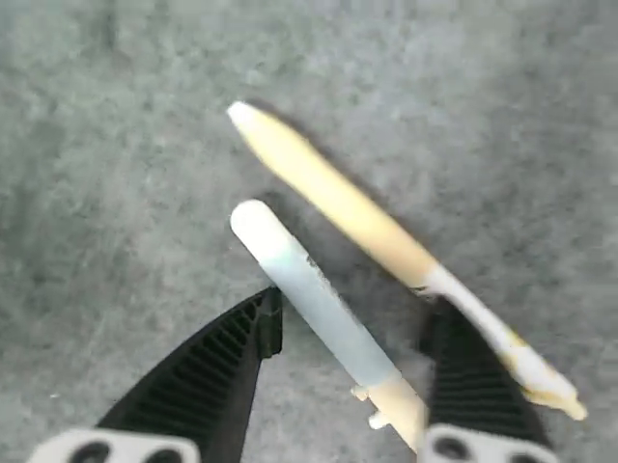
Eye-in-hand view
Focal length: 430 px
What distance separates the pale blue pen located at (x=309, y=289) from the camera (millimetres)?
119 mm.
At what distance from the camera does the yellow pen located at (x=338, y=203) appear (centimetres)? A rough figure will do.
I'd say 11 cm.
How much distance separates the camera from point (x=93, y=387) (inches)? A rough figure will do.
About 5 in.
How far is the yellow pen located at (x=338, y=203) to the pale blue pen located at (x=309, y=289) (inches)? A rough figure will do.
roughly 1 in
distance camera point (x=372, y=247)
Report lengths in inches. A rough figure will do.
Estimated at 5 in.
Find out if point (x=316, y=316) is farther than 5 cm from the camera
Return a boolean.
True
